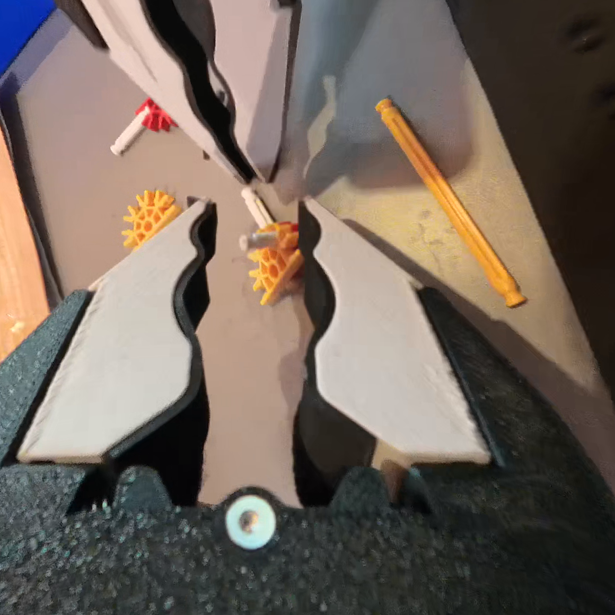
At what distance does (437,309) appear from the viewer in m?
0.093

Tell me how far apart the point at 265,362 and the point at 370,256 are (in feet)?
0.310

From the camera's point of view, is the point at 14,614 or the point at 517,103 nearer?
the point at 14,614

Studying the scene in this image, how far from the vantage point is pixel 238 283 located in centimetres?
19.2

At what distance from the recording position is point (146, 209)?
0.206 metres

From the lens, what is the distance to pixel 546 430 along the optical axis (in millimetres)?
74

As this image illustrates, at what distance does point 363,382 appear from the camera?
0.077 m

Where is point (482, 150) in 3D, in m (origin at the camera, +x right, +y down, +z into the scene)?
(0.060, -0.055, 0.150)

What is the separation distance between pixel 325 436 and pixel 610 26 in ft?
0.440

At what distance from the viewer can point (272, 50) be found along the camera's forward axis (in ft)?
0.356

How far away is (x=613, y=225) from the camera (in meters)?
0.123

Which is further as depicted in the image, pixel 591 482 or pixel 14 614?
pixel 591 482

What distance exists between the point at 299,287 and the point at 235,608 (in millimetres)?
137

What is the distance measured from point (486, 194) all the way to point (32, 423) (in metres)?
0.146

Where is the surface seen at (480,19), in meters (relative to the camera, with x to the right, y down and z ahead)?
(0.055, -0.094, 0.135)

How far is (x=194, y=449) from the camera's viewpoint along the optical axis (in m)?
0.078
